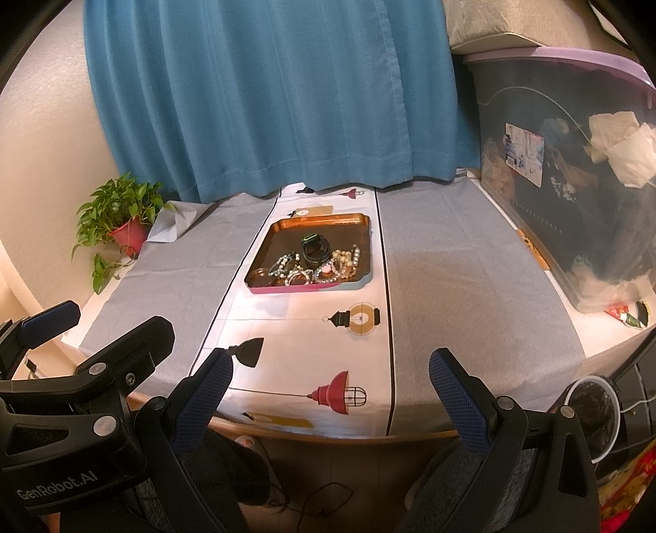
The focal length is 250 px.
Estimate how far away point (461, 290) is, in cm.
39.8
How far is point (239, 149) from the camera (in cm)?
72.1
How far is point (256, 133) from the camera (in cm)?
67.0
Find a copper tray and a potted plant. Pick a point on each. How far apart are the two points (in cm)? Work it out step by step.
Copper tray: pixel (347, 230), depth ≈ 60.1 cm
Potted plant: pixel (124, 206), depth ≈ 61.7 cm
Gap in the image plane ≈ 74.6 cm
Depth gap = 61.7 - 60.1 = 1.6 cm
Distance = √(gap in the image plane² + depth gap²) = √(74.6² + 1.6²) = 74.6 cm
